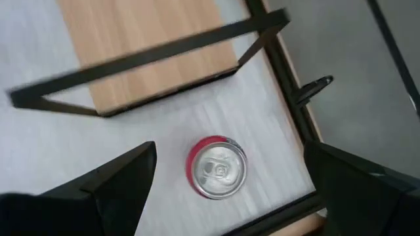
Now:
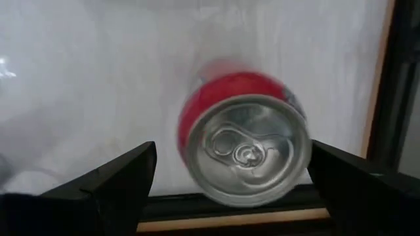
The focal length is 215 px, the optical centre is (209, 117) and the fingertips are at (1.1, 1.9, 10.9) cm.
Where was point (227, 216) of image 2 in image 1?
out of view
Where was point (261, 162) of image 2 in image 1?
[226, 174]
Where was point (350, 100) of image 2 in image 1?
[282, 139]
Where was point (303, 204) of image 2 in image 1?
[293, 216]
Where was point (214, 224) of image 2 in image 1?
out of view
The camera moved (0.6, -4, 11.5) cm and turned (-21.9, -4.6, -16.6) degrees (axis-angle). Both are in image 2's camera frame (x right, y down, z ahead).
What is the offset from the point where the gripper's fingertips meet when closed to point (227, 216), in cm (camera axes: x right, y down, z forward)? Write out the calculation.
Match in image 1: out of view, so can't triangulate
Depth by eye ≈ 25.5 cm
Right of the camera = (x − centre x) × depth / focal length = (227 − 209) × 25.5 / 215 = 2.1 cm
Down from the camera = (y − centre y) × depth / focal length = (216 − 117) × 25.5 / 215 = 11.7 cm
From the fingertips = (right, down, depth) − fingertips = (2.1, 11.7, 25.5) − (1.1, 1.9, 10.9) = (1.0, 9.8, 14.6) cm
Between the fingers? no
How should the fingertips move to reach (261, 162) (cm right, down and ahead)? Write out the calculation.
Match in image 1: (226, 174)
Lens distortion: small
With the camera's turn undone = (226, 174) rotated by (21.9, 4.6, 16.6) degrees = (238, 97)
Shift in y = 97 − 162 = -65 px
Pixels from centre = 97 − 117 = -20 px
Depth = (focal length × move down − pixels from centre × move ahead) / shift = (215 × (-4) − (-20) × 11.5) / (-65) = (-860 − (-230)) / (-65) = -630 / (-65) = 9.7 cm
Right of the camera = (x − centre x) × depth / focal length = (261 − 209) × 9.7 / 215 = 2.3 cm
Down from the camera = (y − centre y) × depth / focal length = (162 − 117) × 9.7 / 215 = 2.0 cm
From the fingertips = (right, down, depth) − fingertips = (2.3, 2.0, 9.7) − (1.1, 1.9, 10.9) = (1.2, 0.1, -1.2) cm
Between the fingers? yes
